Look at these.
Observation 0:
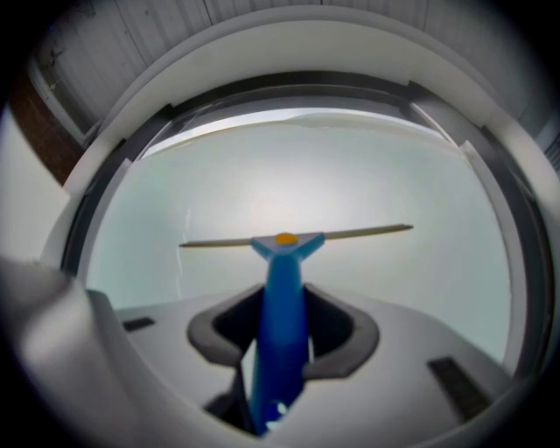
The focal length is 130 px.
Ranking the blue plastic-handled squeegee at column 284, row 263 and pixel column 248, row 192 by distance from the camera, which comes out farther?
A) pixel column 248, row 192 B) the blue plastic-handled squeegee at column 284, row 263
A) pixel column 248, row 192
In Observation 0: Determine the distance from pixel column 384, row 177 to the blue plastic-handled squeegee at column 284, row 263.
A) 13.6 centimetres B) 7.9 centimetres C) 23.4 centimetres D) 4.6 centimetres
C) 23.4 centimetres
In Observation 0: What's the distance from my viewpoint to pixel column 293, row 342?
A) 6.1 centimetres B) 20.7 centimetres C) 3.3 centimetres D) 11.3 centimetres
A) 6.1 centimetres
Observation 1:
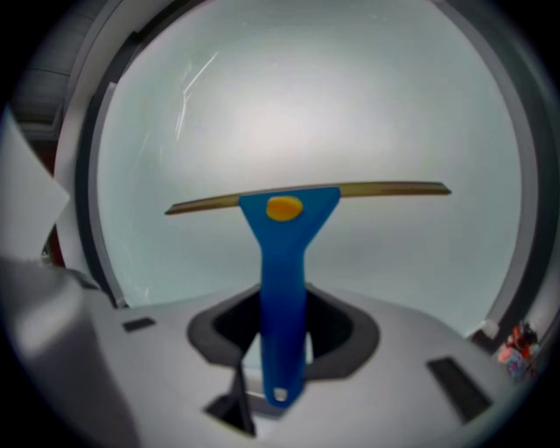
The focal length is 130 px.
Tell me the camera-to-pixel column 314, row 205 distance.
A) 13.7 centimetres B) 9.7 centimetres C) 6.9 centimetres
B) 9.7 centimetres
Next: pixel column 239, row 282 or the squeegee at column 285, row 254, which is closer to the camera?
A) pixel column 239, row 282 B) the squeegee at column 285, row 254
B) the squeegee at column 285, row 254
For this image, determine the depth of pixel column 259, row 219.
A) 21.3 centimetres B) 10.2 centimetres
B) 10.2 centimetres
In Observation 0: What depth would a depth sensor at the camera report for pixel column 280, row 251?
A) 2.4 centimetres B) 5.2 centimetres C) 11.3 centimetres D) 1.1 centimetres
C) 11.3 centimetres
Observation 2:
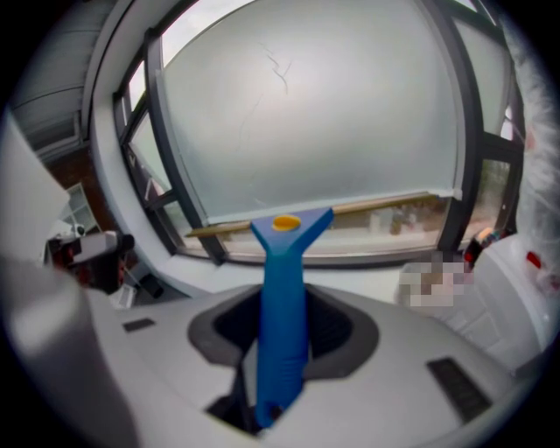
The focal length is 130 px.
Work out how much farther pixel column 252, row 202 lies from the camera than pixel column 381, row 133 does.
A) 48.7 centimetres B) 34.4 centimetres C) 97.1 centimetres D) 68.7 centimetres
B) 34.4 centimetres
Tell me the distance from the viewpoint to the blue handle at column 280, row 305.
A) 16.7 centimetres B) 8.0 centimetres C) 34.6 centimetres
B) 8.0 centimetres
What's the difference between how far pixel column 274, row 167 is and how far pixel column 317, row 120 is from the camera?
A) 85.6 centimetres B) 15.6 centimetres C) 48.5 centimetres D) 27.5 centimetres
B) 15.6 centimetres
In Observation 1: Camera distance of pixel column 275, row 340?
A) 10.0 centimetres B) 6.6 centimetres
B) 6.6 centimetres
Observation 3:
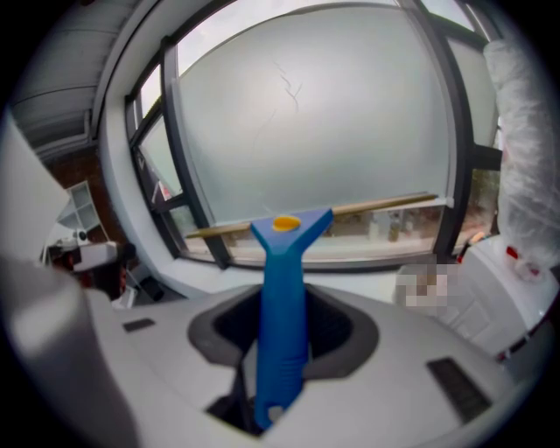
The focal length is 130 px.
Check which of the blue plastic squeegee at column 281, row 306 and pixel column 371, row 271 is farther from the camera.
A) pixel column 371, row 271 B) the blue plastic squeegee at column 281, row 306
A) pixel column 371, row 271
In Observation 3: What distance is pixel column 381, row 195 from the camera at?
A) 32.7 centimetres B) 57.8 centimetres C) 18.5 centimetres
B) 57.8 centimetres
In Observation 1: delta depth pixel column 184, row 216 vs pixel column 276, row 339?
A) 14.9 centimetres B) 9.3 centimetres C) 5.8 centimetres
B) 9.3 centimetres
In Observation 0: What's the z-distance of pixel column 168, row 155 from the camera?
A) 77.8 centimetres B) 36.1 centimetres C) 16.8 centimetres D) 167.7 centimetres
B) 36.1 centimetres
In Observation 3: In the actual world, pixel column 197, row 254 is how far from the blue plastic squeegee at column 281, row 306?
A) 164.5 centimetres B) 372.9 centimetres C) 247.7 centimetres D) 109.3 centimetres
A) 164.5 centimetres
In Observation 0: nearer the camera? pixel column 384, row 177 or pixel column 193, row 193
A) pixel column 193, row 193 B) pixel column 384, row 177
B) pixel column 384, row 177
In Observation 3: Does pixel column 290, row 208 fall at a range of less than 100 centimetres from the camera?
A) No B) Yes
B) Yes
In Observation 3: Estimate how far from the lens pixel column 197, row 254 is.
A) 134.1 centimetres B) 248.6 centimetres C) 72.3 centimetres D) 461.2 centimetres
A) 134.1 centimetres
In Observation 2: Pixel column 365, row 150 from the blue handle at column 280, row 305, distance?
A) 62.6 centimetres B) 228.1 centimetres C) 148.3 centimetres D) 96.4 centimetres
A) 62.6 centimetres
